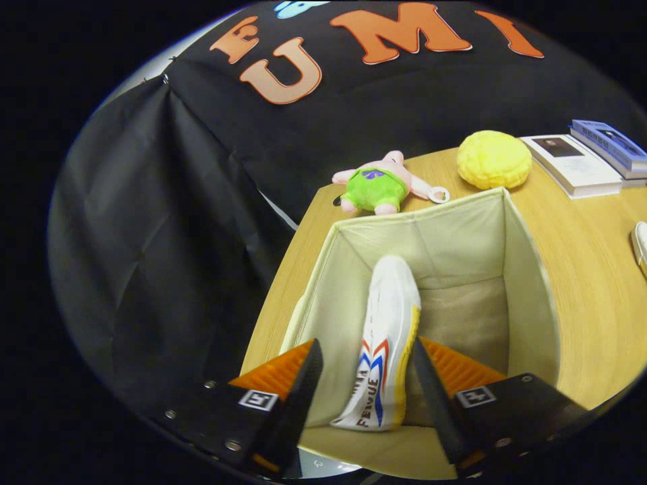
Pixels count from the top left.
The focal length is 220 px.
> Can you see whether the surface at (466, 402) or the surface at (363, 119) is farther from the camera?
The surface at (363, 119).
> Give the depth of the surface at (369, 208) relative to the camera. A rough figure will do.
44 centimetres.
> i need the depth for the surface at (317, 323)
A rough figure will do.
19 centimetres.
